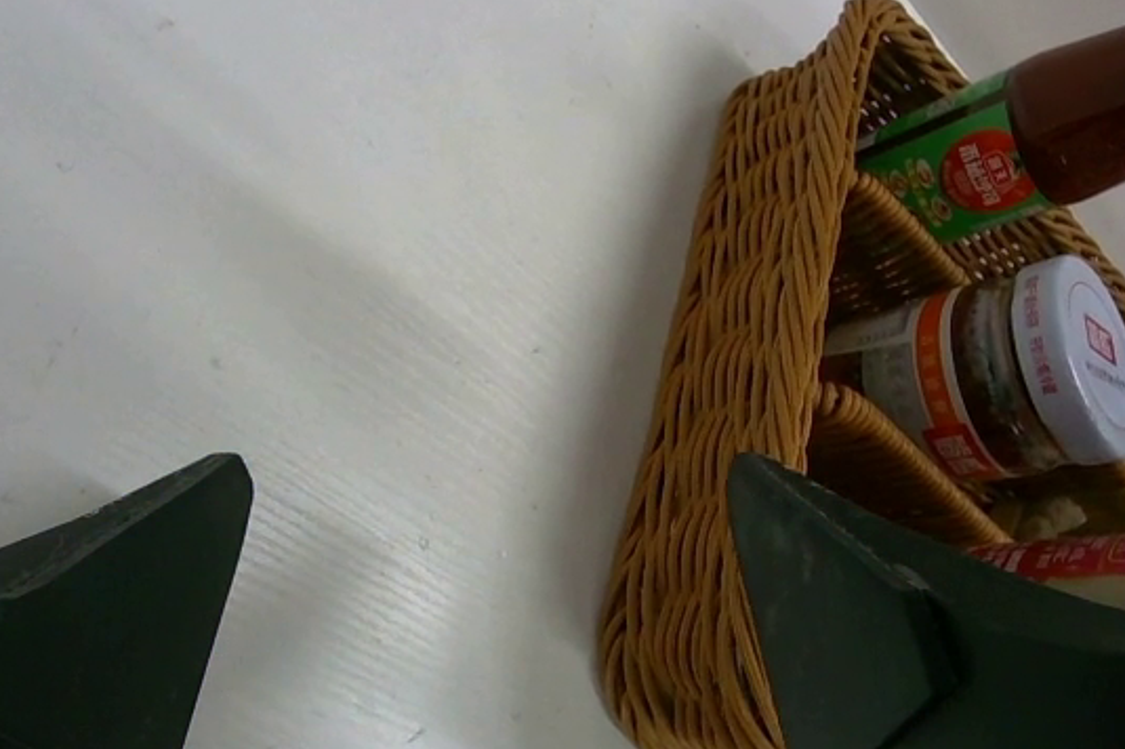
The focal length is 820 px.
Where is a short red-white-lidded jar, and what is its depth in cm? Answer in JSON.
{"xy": [1010, 379], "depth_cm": 22.6}
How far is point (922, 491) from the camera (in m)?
0.242
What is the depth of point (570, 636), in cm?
22.7
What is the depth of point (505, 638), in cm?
21.5
